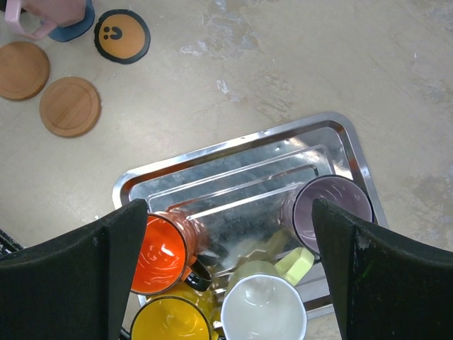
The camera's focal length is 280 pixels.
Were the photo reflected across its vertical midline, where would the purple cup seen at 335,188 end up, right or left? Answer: left
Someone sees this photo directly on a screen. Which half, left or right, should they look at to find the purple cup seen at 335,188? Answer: right
